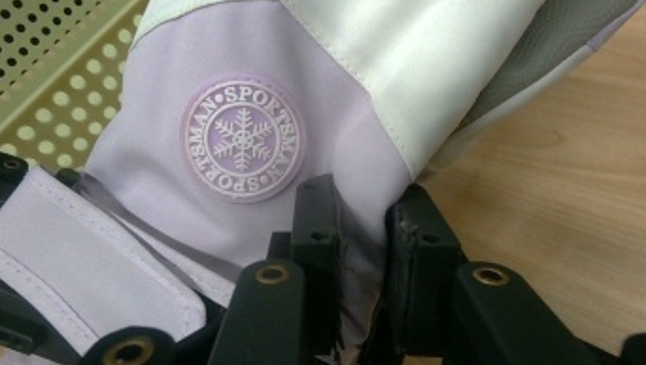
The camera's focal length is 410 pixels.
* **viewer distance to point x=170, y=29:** 91 millimeters
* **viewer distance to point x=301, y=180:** 95 millimeters
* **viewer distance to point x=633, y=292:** 168 millimeters
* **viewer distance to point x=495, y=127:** 232 millimeters
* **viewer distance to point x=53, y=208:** 106 millimeters
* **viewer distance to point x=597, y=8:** 95 millimeters
